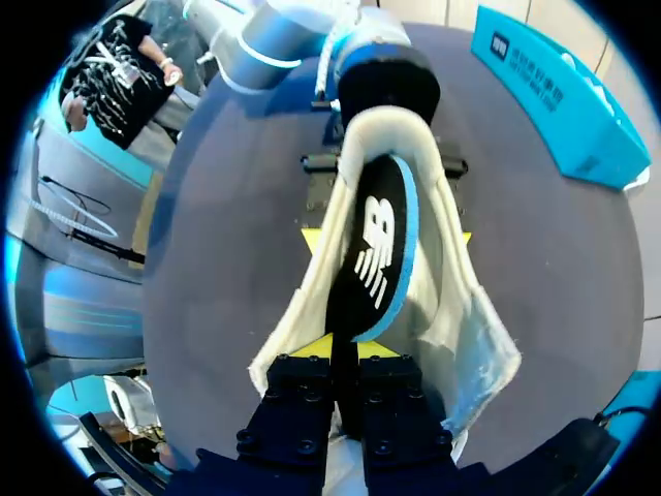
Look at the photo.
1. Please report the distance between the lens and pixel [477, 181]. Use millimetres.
About 191 millimetres from the camera.
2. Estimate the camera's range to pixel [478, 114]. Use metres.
Its depth is about 0.212 metres.
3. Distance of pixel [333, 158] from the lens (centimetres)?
Roughly 15.5 centimetres from the viewpoint.
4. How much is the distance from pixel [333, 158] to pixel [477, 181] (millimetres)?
Roughly 154 millimetres in a straight line.
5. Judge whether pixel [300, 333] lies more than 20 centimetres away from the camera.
Nope.
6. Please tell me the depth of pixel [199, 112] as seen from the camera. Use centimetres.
Close to 31.3 centimetres.
